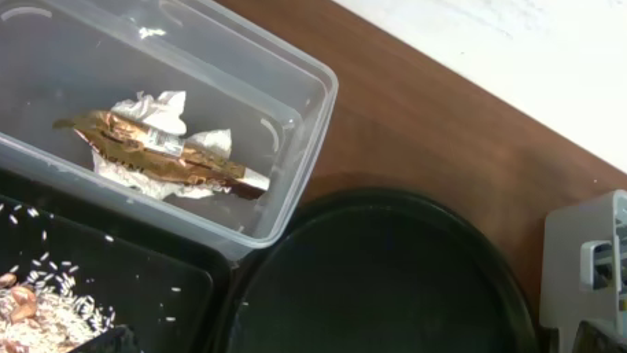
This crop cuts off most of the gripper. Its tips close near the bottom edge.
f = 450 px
Depth-wise, along the approach, the white tissue at column 157, row 113 lies in front of the fingers by 300 mm.
Depth-wise, along the approach, the golden-brown wrapper lies in front of the fingers by 273 mm.
The horizontal offset in the image from the tool tip to the white tissue at column 157, row 113 is 175 mm left.
Compared with the jaws, the golden-brown wrapper is off to the left.
